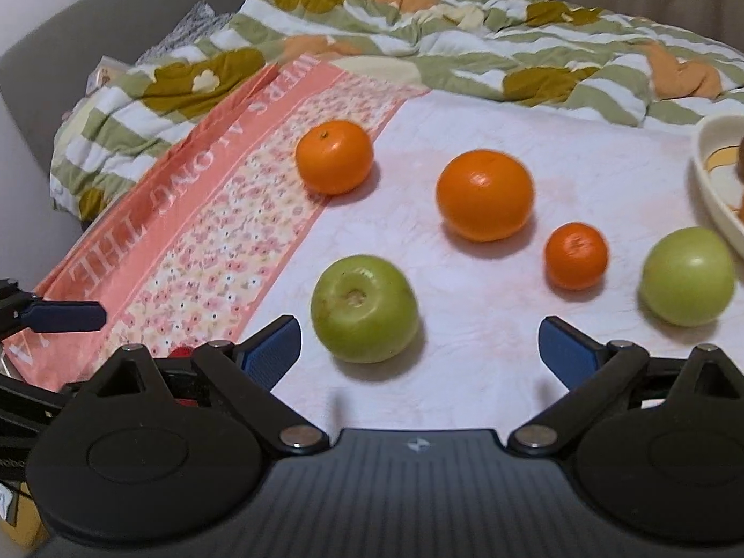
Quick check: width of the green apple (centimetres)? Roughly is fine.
5 centimeters
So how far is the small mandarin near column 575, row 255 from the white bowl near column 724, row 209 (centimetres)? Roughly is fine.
11 centimeters
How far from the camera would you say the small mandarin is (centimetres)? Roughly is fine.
20 centimeters
